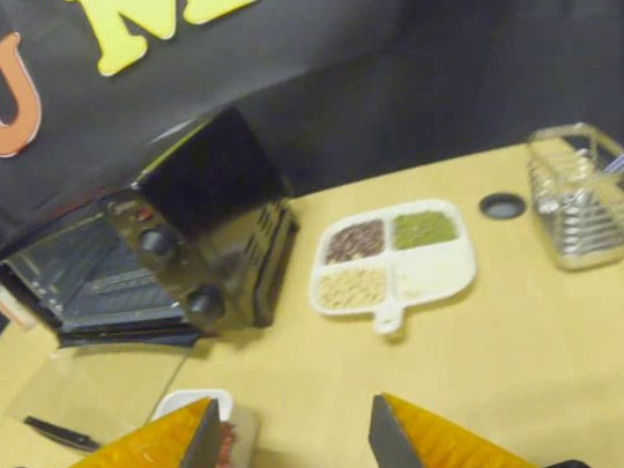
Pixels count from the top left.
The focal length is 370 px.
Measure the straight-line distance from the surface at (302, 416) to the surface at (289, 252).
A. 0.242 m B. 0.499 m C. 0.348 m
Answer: A.
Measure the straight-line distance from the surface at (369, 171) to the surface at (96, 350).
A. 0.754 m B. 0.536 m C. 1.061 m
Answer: B.
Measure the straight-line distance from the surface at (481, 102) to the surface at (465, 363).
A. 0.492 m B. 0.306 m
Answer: A.
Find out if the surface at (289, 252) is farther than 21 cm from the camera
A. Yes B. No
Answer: A.
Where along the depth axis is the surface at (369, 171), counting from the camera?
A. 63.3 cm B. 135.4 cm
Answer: A.
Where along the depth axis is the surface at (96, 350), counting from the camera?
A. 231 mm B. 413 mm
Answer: B.
